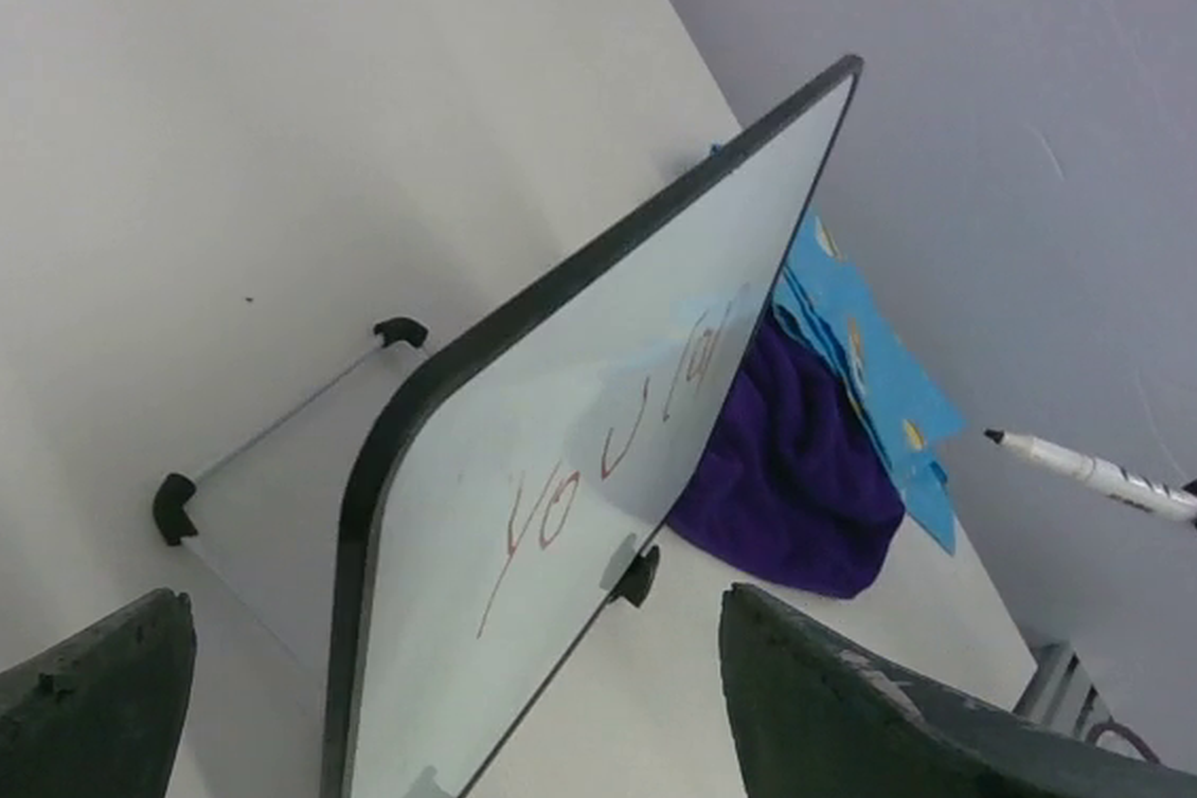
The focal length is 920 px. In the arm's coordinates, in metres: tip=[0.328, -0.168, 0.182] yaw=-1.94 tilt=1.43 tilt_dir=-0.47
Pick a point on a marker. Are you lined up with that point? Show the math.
Marker: pixel (1170, 502)
Spot straight below the gripper: (388, 640)
Offset right in the picture: about 0.242 m
Offset up in the picture: about 0.074 m
Picture right, in the arm's axes = (cos(yaw), sin(yaw)) = (cos(-1.94), sin(-1.94)) = (-0.361, -0.933)
Picture up, in the arm's axes = (-sin(yaw), cos(yaw)) = (0.933, -0.361)
Move = offset right * picture right + offset up * picture up = 0.242 * (-0.361, -0.933) + 0.074 * (0.933, -0.361) = (-0.018, -0.253) m
Goal = tip + move = (0.328, -0.168) + (-0.018, -0.253) = (0.310, -0.421) m
Length of the move = sqrt((-0.018)^2 + (-0.253)^2) = 0.254 m
Lined up (within 0.02 m)? 0.254 >= 0.02, so no
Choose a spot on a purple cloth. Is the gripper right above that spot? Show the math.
Purple cloth: pixel (789, 506)
Spot straight below the gripper: (388, 640)
Offset right in the picture: about 0.348 m
Offset up in the picture: about 0.195 m
Picture right, in the arm's axes = (cos(yaw), sin(yaw)) = (cos(-1.94), sin(-1.94)) = (-0.361, -0.933)
Picture up, in the arm's axes = (-sin(yaw), cos(yaw)) = (0.933, -0.361)
Move = offset right * picture right + offset up * picture up = 0.348 * (-0.361, -0.933) + 0.195 * (0.933, -0.361) = (0.056, -0.395) m
Goal = tip + move = (0.328, -0.168) + (0.056, -0.395) = (0.384, -0.563) m
Length of the move = sqrt(0.056^2 + (-0.395)^2) = 0.399 m
Lined up (within 0.02 m)? 0.399 >= 0.02, so no
